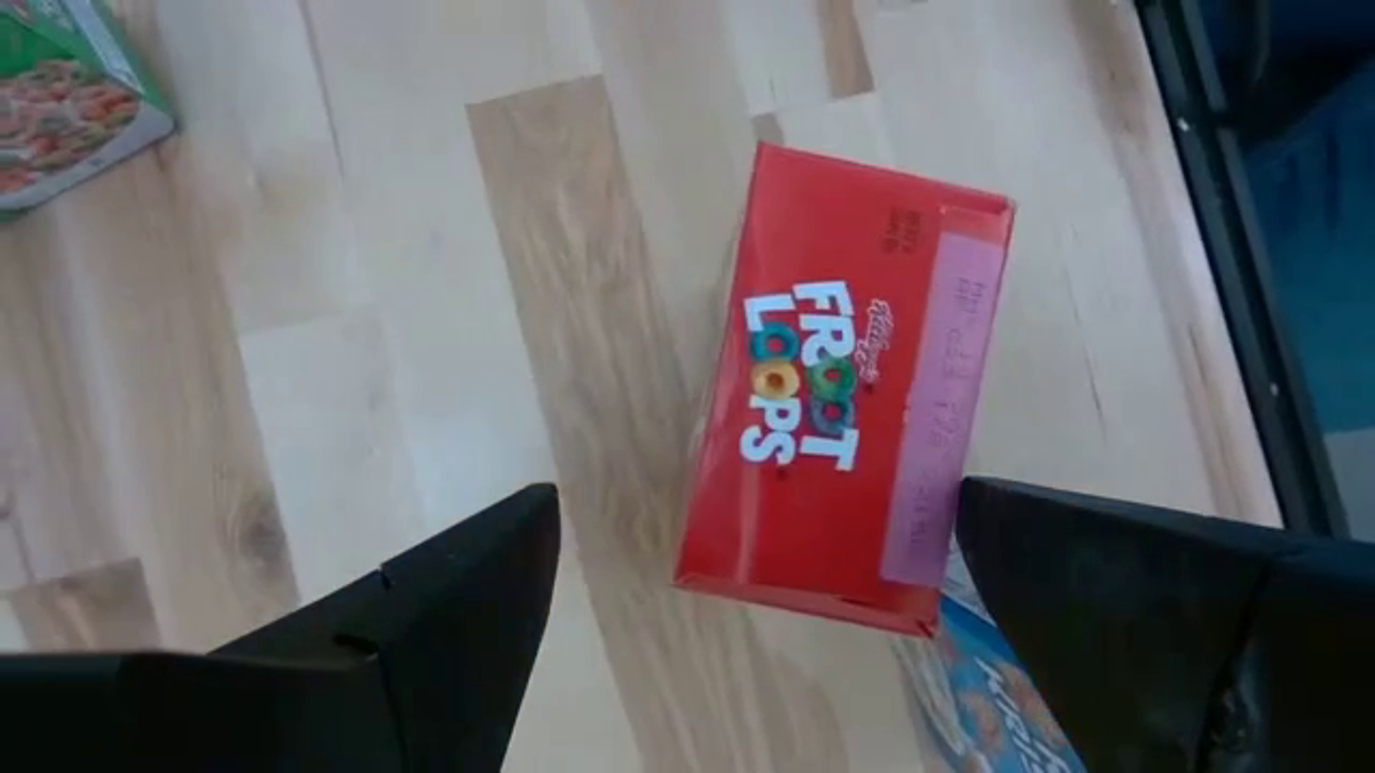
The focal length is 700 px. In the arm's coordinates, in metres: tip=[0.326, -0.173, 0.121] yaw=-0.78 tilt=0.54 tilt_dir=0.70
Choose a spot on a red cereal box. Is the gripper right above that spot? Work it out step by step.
Red cereal box: pixel (871, 260)
Spot straight below the gripper: (757, 513)
Offset right in the picture ≈ 0.017 m
Offset up in the picture ≈ 0.040 m
Picture right, in the arm's axes = (cos(yaw), sin(yaw)) = (cos(-0.78), sin(-0.78)) = (0.711, -0.703)
Picture up, in the arm's axes = (-sin(yaw), cos(yaw)) = (0.703, 0.711)
Move = offset right × picture right + offset up × picture up = 0.017 × (0.711, -0.703) + 0.040 × (0.703, 0.711) = (0.040, 0.016) m
New position = tip + move = (0.326, -0.173) + (0.040, 0.016) = (0.366, -0.157) m
Length of the move = √(0.040² + 0.016²) = 0.043 m
Lined up (within 0.02 m)? 0.043 ≥ 0.02, so no
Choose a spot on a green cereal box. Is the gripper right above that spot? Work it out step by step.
Green cereal box: pixel (82, 106)
Spot straight below the gripper: (757, 513)
Offset right in the picture ≈ -0.180 m
Offset up in the picture ≈ 0.115 m
Picture right, in the arm's axes = (cos(yaw), sin(yaw)) = (cos(-0.78), sin(-0.78)) = (0.711, -0.703)
Picture up, in the arm's axes = (-sin(yaw), cos(yaw)) = (0.703, 0.711)
Move = offset right × picture right + offset up × picture up = -0.180 × (0.711, -0.703) + 0.115 × (0.703, 0.711) = (-0.047, 0.208) m
New position = tip + move = (0.326, -0.173) + (-0.047, 0.208) = (0.279, 0.035) m
Length of the move = √((-0.047)² + 0.208²) = 0.213 m
Lined up (within 0.02 m)? 0.213 ≥ 0.02, so no
